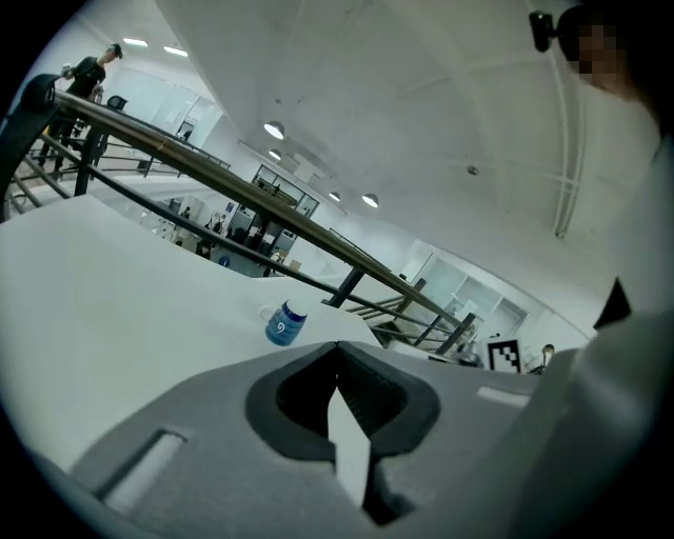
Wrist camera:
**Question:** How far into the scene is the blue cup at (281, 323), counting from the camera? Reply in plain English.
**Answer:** The camera sees the blue cup at (281, 323) at a depth of 0.331 metres.

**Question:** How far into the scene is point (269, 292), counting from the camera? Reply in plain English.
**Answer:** The camera sees point (269, 292) at a depth of 0.502 metres.

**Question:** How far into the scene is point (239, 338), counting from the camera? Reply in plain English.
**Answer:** The camera sees point (239, 338) at a depth of 0.287 metres.

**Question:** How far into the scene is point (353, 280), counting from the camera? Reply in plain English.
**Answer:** The camera sees point (353, 280) at a depth of 0.826 metres.

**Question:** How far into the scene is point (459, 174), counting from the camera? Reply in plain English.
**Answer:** The camera sees point (459, 174) at a depth of 2.536 metres.

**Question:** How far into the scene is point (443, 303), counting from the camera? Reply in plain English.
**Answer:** The camera sees point (443, 303) at a depth of 4.552 metres.

